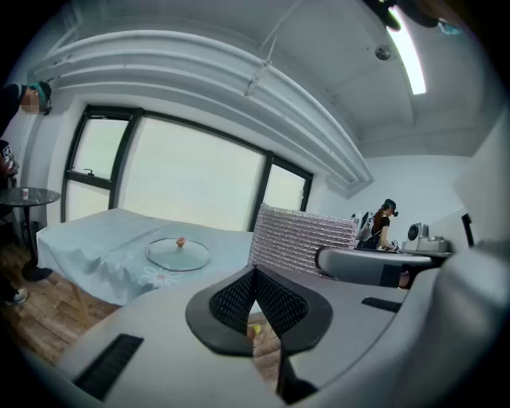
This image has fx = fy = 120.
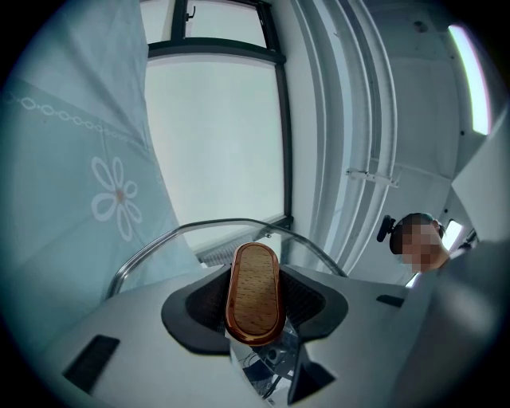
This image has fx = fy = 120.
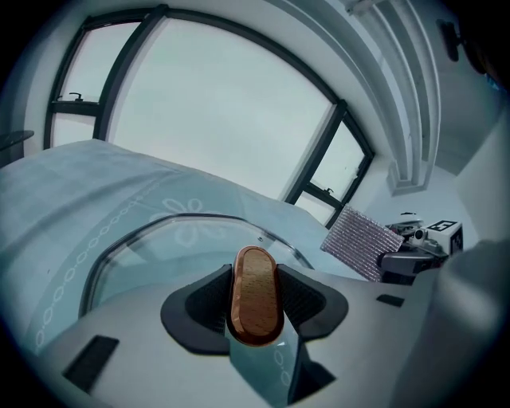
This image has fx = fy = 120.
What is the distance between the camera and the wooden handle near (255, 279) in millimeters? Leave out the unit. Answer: 86
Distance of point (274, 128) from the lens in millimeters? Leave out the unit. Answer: 828
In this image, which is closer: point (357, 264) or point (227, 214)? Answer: point (357, 264)
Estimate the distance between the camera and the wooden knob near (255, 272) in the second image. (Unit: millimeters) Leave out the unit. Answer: 91
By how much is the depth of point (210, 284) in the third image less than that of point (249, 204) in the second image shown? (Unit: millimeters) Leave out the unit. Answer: 1079
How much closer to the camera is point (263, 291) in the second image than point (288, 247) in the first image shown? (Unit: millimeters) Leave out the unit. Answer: 59
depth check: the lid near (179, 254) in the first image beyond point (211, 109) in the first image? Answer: No.
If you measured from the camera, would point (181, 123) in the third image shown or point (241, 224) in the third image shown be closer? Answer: point (241, 224) in the third image shown
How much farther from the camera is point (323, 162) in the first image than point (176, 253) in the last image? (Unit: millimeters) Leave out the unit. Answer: 1513
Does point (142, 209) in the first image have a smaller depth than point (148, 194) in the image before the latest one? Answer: No.
